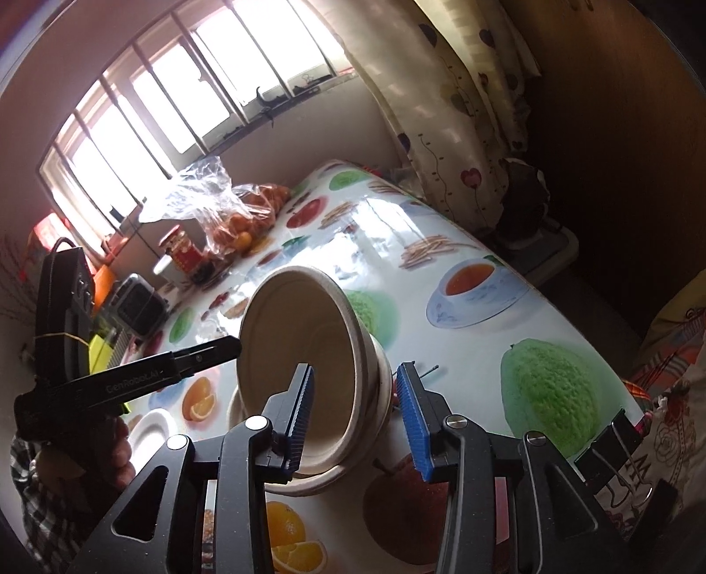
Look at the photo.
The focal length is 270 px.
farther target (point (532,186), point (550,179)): point (550,179)
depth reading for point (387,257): 299 mm
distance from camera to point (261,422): 75 mm
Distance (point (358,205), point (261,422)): 384 mm
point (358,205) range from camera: 408 mm
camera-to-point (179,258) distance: 493 mm
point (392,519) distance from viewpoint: 134 mm
